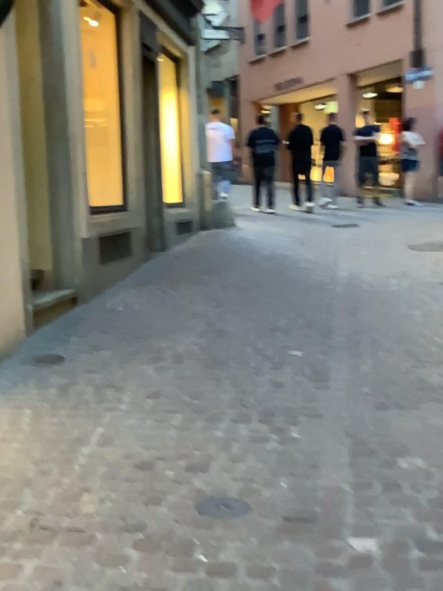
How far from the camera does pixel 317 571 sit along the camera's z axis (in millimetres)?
2420

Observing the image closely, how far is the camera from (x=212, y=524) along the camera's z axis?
2728mm

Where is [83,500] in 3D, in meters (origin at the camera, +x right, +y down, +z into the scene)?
(-0.49, 0.73, 2.91)

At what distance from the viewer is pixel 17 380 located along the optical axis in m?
4.51

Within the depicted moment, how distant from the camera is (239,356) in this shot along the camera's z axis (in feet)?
16.0

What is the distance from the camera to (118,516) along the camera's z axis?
2.79 metres

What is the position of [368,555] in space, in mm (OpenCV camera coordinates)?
(443, 784, 2502)

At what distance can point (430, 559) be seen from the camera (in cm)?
245

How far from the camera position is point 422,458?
3.25 metres

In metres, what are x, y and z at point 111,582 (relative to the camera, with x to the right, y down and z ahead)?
(-0.31, 0.82, 2.35)

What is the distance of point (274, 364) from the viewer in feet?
15.4

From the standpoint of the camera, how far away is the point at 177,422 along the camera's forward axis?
376 cm
